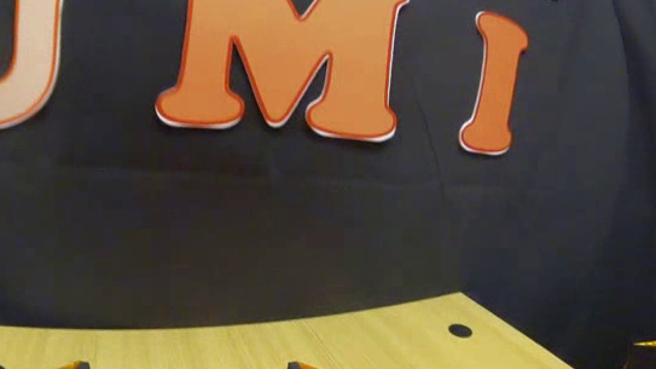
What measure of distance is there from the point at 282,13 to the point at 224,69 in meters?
0.130

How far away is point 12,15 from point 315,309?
77.9cm

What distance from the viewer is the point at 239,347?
589mm

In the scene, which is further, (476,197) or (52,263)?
(476,197)

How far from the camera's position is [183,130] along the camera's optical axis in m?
0.516

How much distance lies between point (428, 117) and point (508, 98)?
0.705ft

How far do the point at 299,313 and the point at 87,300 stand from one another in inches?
15.64

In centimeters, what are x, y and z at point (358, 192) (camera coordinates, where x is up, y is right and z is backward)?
(-1.6, 5.3, -66.5)

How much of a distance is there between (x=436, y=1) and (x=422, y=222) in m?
0.454

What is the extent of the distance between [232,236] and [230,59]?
31.1cm

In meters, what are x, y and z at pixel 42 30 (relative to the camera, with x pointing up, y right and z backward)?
(0.259, -0.367, -0.390)

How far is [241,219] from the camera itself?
23.54 inches

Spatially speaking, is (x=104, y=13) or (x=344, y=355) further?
(x=344, y=355)

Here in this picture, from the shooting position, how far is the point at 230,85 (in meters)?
0.519

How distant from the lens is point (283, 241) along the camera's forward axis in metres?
0.642

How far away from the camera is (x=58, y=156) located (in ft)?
1.480

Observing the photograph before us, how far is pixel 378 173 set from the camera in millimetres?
669

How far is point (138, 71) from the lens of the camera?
18.35 inches

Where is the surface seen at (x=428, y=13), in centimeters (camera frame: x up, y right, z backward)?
(32.8, 20.1, -60.8)

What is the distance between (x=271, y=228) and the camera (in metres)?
0.624

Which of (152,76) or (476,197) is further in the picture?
(476,197)

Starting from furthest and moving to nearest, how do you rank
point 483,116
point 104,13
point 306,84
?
point 483,116
point 306,84
point 104,13

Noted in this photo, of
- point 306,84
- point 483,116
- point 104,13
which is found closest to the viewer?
point 104,13
